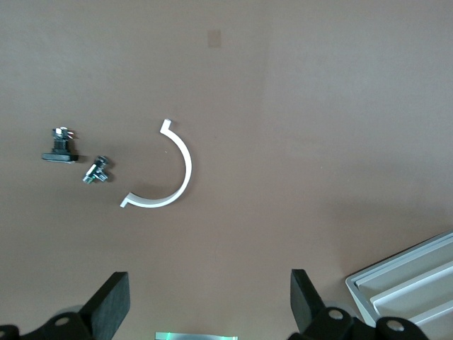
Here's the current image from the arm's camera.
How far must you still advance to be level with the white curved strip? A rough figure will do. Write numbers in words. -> thirty-eight centimetres
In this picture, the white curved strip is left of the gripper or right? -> left
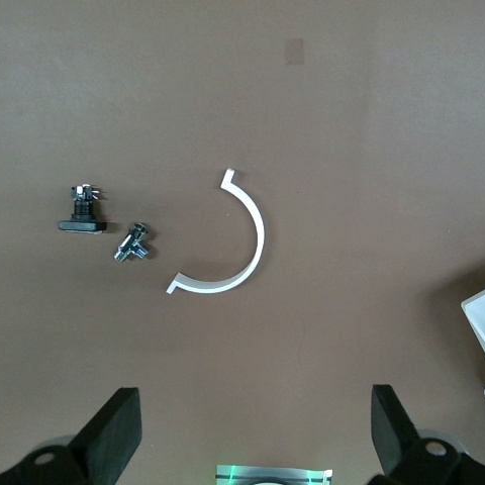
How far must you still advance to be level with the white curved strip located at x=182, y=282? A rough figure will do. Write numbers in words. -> thirty-nine centimetres
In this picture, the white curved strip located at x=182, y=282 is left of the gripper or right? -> left
